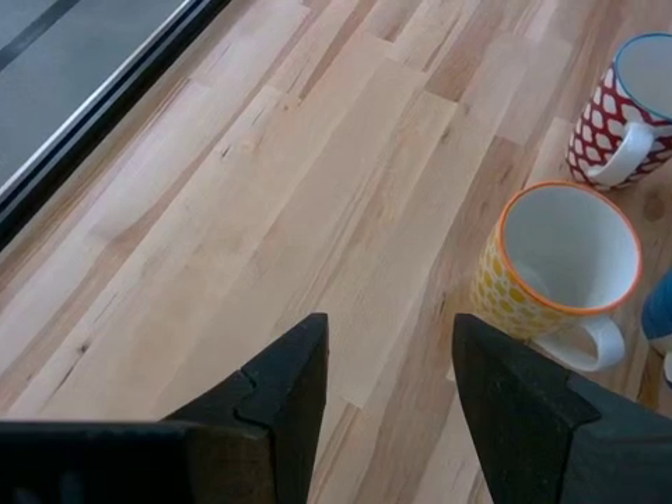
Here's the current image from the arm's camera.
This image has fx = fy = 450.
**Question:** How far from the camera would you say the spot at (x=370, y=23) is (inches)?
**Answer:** 19.1 in

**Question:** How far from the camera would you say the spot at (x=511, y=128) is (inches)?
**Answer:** 16.7 in

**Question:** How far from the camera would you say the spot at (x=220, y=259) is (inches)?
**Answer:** 14.7 in

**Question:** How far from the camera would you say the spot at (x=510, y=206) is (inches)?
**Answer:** 10.7 in

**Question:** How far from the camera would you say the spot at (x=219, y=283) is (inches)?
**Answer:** 14.4 in

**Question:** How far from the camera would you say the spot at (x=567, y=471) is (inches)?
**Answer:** 2.4 in

